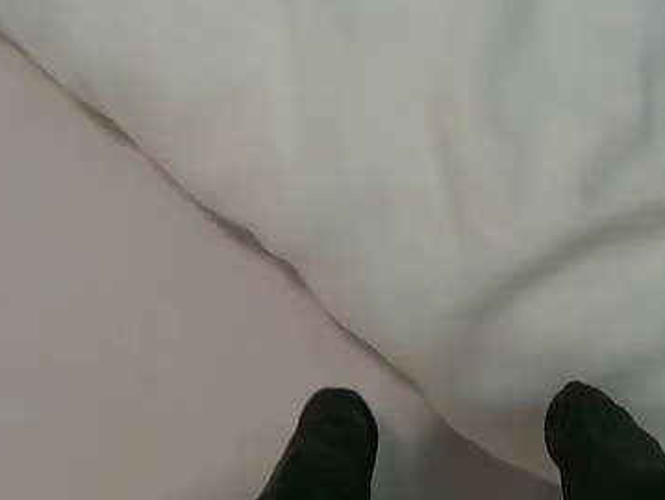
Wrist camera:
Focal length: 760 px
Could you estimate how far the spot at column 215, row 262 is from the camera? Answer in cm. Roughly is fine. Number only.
19
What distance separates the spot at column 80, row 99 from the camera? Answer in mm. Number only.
190
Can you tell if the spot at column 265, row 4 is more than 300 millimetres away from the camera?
Nope.
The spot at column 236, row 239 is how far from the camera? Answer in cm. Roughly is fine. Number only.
19
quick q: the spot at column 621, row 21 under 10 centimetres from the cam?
Nope.
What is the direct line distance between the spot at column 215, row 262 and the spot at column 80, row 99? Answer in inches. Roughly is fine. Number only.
2
